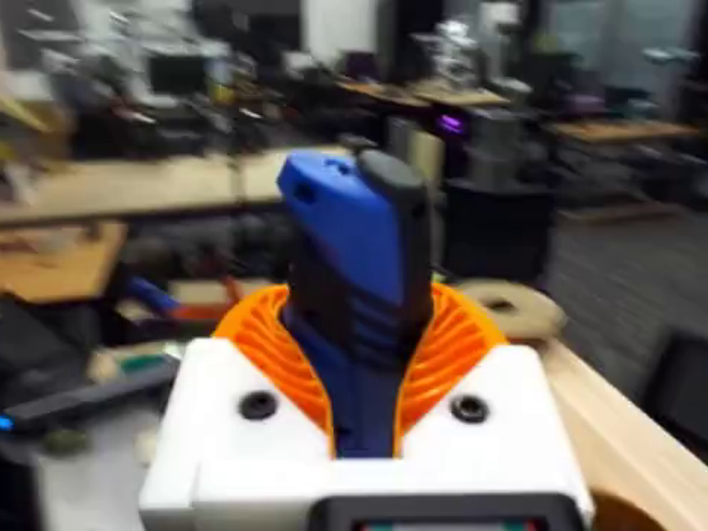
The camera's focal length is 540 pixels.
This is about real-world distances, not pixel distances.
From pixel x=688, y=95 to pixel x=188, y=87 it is 414 cm.
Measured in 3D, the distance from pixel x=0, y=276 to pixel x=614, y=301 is 251 cm.
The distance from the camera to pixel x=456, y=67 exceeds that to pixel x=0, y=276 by 290 cm.
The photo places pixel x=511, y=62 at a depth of 422 cm.
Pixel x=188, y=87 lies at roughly 260 cm from the camera.
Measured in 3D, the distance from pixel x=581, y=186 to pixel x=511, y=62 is 113 cm.
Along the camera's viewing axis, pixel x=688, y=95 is 453 cm out.
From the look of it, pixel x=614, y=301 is 263 cm from the camera.
